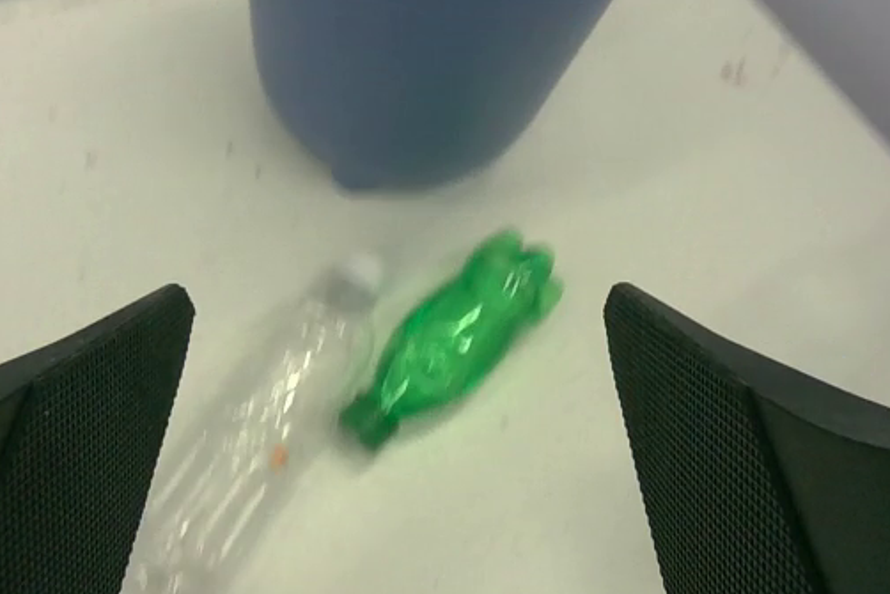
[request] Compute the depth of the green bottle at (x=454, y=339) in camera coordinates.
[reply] 39 cm
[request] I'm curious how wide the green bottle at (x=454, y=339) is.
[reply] 6 cm
